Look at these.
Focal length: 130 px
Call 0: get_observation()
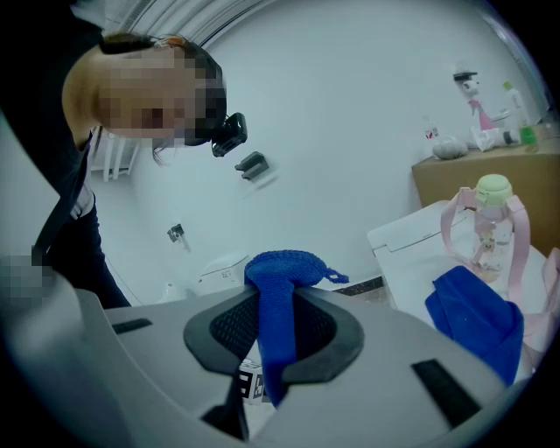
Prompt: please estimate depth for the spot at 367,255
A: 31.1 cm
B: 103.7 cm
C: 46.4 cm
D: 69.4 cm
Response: D

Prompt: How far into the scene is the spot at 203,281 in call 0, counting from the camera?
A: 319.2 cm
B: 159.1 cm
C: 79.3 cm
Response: C

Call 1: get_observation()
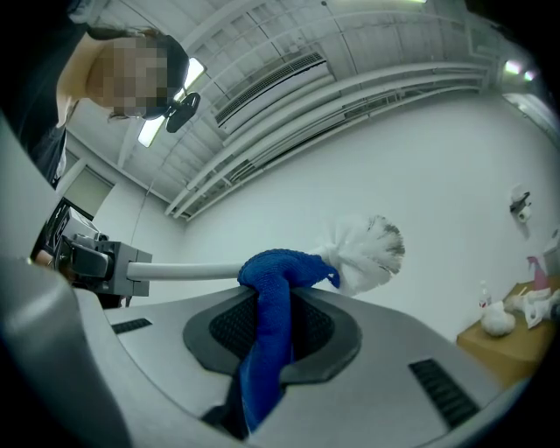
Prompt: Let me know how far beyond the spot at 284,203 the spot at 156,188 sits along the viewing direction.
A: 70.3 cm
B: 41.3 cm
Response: A

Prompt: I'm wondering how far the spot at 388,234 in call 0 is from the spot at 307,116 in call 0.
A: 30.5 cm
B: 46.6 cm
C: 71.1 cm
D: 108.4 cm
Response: C

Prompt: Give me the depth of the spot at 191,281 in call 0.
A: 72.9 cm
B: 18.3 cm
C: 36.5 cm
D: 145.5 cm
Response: D

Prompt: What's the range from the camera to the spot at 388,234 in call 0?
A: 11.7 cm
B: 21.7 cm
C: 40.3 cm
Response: C

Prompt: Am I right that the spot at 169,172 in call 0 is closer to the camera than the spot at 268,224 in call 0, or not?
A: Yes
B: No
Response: B

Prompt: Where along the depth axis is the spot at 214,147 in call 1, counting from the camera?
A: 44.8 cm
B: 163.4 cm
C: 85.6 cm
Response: B

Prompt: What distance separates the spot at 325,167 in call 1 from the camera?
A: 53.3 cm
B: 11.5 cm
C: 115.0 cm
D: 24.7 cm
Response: C

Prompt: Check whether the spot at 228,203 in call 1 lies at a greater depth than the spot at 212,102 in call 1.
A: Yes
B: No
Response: A

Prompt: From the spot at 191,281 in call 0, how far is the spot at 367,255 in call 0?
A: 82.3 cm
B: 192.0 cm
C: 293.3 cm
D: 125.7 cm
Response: B

